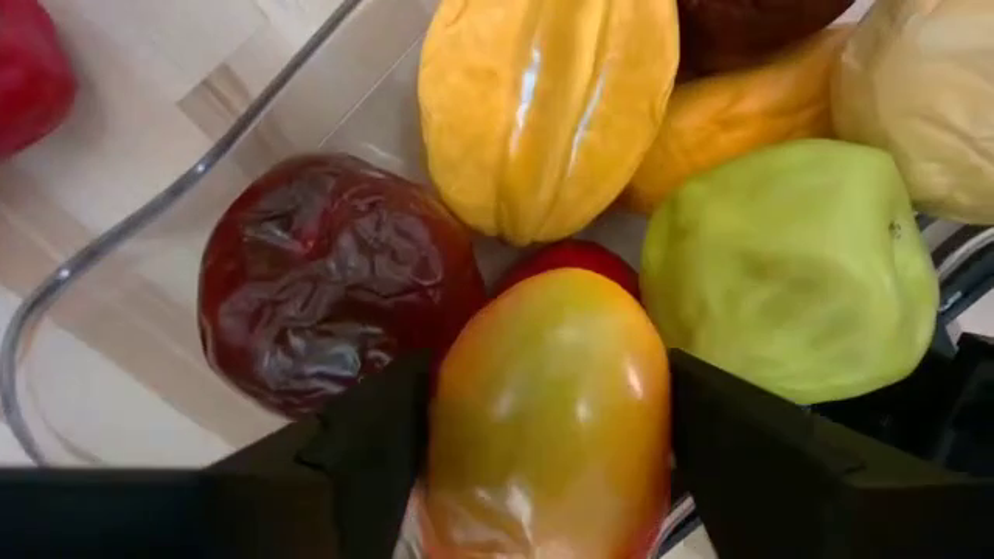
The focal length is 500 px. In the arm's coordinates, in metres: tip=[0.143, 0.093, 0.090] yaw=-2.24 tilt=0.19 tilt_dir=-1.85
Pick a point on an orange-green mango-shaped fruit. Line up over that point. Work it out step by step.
Orange-green mango-shaped fruit: at (547, 418)
Where the gripper would land: (547, 367)
Error right in the picture ≈ -0.007 m
Error up in the picture ≈ 0.003 m
Picture right, in the arm's axes = (cos(yaw), sin(yaw)) = (cos(-2.24), sin(-2.24)) = (-0.620, -0.784)
Picture up, in the arm's axes = (-sin(yaw), cos(yaw)) = (0.784, -0.620)
Move = error right · picture right + error up · picture up = -0.007 · (-0.620, -0.784) + 0.003 · (0.784, -0.620) = (0.007, 0.004) m
New position = tip + move = (0.143, 0.093) + (0.007, 0.004) = (0.150, 0.097) m
Distance to move = √(0.007² + 0.004²) = 0.008 m
Lined up before the move (within 0.02 m)? 0.008 < 0.02, so yes
